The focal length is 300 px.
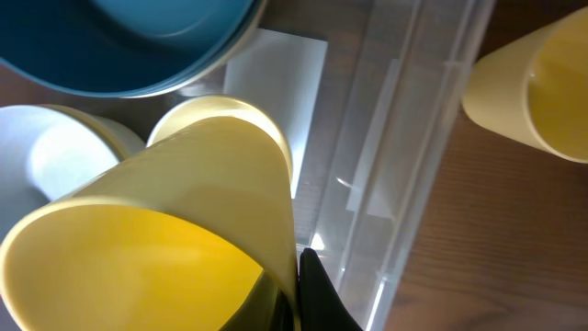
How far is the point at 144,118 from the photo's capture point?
240mm

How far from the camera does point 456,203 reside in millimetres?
245

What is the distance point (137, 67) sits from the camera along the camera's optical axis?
189 mm

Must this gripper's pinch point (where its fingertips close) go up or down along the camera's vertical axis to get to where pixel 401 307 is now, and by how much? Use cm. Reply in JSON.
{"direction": "down", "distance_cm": 9.4}

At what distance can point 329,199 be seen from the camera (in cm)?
24.8

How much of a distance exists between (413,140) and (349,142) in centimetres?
5.1

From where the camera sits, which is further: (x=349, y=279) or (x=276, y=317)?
(x=349, y=279)

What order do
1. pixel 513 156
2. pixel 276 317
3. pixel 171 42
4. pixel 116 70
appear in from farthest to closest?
1. pixel 513 156
2. pixel 171 42
3. pixel 116 70
4. pixel 276 317

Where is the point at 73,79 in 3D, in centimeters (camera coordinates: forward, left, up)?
(16.2, 11.9, 4.7)

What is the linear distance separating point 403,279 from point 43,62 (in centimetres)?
29.8

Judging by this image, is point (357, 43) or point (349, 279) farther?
point (349, 279)

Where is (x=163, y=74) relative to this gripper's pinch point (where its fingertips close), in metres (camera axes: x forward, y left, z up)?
(0.088, 0.078, 0.090)

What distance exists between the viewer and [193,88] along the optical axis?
0.232 metres

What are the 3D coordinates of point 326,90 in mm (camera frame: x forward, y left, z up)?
(230, -27, 57)

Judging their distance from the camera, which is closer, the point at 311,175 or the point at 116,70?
the point at 116,70

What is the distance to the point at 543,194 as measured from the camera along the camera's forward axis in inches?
9.44

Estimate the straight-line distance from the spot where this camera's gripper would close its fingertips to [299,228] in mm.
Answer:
161

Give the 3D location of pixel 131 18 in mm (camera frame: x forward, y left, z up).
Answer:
(203, 110, 100)

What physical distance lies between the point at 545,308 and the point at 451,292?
0.272 feet

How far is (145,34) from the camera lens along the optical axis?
0.205m

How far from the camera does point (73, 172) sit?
9.11 inches

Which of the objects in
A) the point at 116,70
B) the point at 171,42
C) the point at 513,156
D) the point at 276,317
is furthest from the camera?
the point at 513,156

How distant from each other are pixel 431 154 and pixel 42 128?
28.9 cm

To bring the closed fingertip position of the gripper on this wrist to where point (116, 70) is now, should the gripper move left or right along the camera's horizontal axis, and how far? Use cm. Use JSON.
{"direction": "left", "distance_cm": 10.7}

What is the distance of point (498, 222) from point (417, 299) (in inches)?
3.74

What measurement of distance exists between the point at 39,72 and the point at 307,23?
168mm

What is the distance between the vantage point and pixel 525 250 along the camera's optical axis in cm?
25.0
